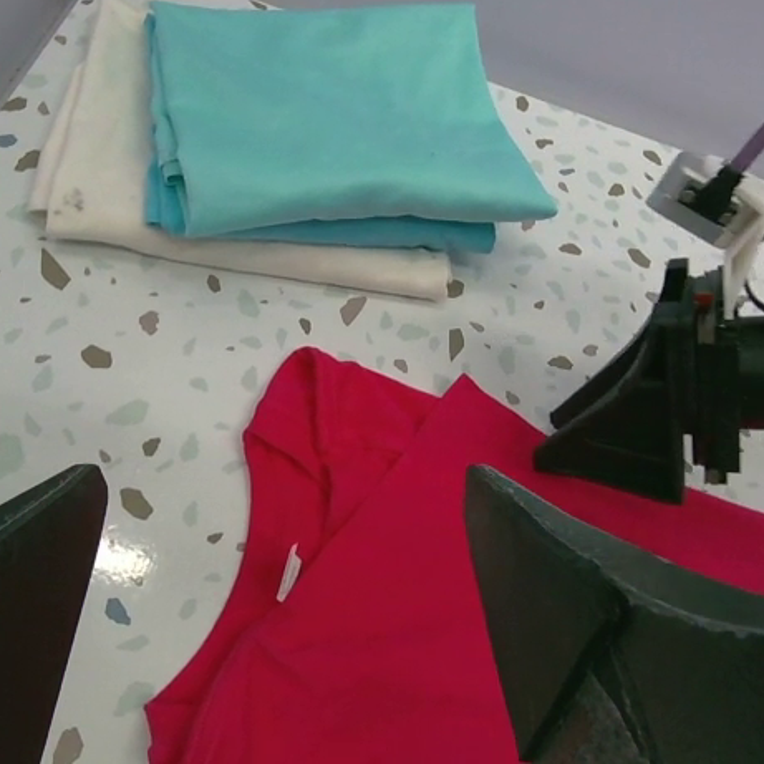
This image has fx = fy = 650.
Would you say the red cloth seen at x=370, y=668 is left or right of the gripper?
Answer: Right.
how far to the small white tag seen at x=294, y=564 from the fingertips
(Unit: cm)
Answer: Roughly 20.7 cm.
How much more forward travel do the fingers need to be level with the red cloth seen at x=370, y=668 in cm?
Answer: Roughly 2.4 cm.
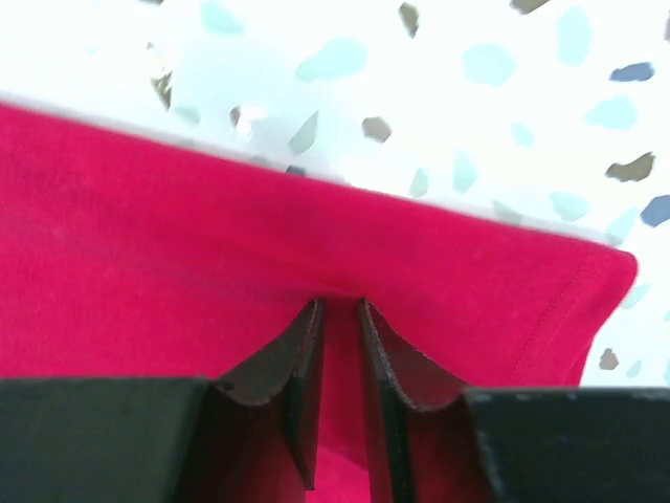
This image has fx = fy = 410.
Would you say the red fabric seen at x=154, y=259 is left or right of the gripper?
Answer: Left.
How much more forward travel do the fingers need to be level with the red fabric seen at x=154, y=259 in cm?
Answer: Roughly 0.7 cm.
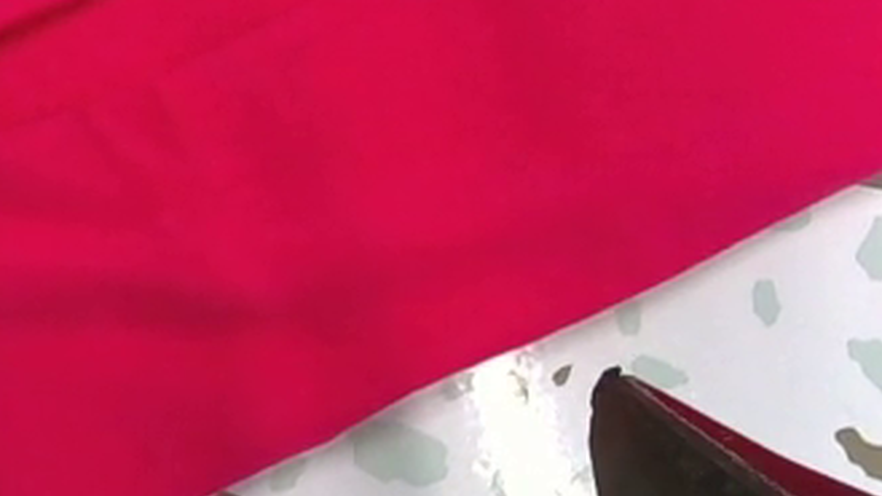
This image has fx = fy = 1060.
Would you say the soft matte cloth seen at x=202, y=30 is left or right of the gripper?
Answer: Left.
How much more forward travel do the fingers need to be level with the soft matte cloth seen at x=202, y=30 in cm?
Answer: Roughly 14.0 cm.
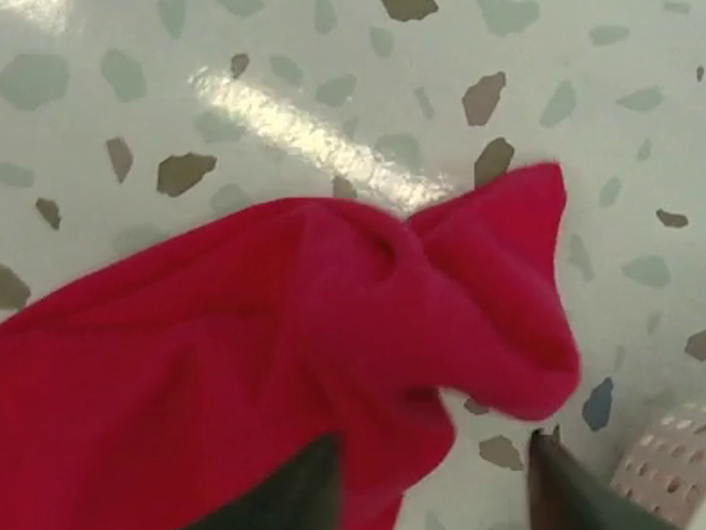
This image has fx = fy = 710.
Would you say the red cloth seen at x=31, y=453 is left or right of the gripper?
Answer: Left.
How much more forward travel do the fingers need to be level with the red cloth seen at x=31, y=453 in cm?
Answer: Roughly 4.4 cm.
